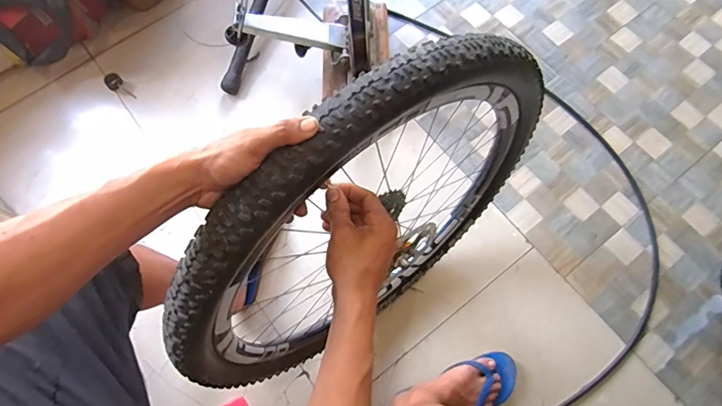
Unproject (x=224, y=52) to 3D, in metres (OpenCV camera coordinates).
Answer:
(-0.396, -0.434, 1.270)

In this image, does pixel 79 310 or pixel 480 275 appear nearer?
pixel 79 310

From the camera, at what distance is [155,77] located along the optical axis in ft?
4.15

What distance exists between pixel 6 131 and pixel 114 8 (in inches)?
18.89

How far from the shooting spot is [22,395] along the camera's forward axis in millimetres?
461

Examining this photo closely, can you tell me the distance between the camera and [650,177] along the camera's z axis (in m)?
1.11

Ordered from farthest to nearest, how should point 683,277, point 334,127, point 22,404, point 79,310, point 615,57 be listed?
point 615,57, point 683,277, point 79,310, point 22,404, point 334,127

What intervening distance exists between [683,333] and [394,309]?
64.7cm

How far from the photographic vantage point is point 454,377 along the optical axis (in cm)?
90.0

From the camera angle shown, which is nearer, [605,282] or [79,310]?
[79,310]

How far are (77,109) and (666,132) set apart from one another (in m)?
1.60

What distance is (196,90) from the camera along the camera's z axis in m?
1.24

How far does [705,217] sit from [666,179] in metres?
0.12

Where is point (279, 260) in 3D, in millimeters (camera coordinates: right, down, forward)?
(-189, 134, 1025)

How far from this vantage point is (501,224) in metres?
1.08

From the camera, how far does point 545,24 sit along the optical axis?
125.8 cm

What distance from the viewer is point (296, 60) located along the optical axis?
122.7 centimetres

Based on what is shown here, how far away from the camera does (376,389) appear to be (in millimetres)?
953

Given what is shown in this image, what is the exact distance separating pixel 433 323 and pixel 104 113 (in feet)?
3.48

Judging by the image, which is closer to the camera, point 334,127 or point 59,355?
point 334,127

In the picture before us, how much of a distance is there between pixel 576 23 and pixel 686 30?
0.976 feet

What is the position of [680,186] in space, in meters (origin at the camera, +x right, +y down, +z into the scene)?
(0.796, -0.041, 1.095)

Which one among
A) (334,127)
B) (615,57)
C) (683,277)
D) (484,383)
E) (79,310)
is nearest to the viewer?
(334,127)
